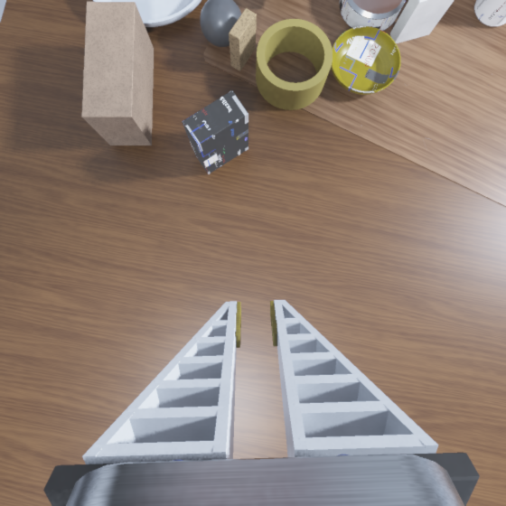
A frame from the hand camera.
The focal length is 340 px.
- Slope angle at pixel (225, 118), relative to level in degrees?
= 0
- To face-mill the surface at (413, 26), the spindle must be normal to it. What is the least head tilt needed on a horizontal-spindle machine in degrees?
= 0
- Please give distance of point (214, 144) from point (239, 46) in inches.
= 6
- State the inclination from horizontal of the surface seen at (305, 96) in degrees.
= 90
